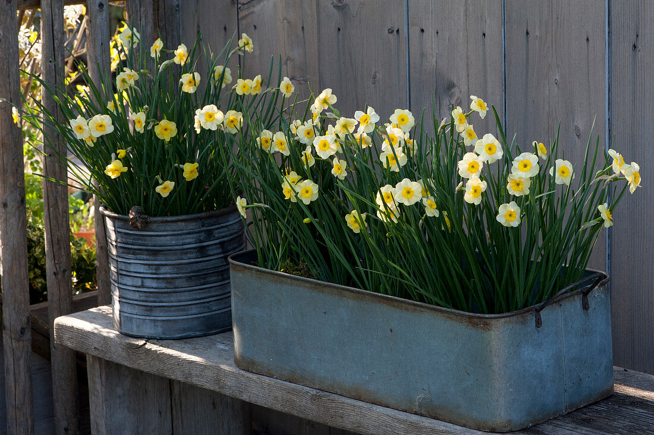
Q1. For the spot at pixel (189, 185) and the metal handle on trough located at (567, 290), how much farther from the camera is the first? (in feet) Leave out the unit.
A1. 1.3

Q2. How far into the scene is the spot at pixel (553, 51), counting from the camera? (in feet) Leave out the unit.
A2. 5.3

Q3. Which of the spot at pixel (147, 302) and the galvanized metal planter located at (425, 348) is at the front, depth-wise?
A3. galvanized metal planter located at (425, 348)

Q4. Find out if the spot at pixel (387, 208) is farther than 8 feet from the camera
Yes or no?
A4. no

